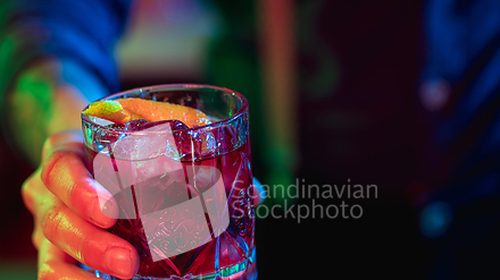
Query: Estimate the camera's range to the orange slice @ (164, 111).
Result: 44.8cm
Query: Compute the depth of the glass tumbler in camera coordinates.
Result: 42.1cm
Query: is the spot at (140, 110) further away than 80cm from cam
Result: No
